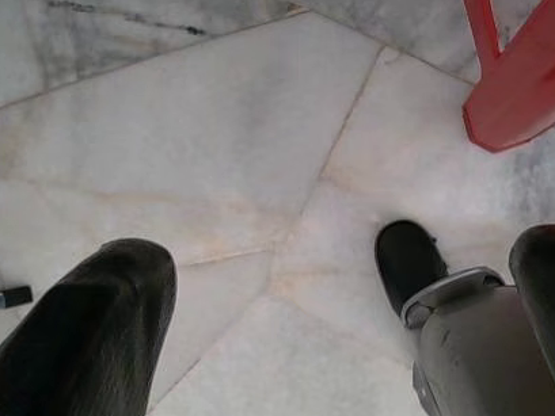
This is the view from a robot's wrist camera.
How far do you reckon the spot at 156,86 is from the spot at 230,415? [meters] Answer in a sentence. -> My estimate is 0.398 metres.
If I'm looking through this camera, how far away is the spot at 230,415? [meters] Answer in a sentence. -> I'd say 0.656 metres.
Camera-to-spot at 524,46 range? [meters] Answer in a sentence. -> It's about 0.405 metres away.
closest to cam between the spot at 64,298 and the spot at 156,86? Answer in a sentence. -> That would be the spot at 64,298.
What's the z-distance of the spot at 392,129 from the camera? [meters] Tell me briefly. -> 0.621 metres or so.
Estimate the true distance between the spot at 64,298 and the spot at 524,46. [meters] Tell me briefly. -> Best guess: 0.415 metres.
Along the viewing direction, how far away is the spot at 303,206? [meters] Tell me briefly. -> Looks like 0.639 metres.
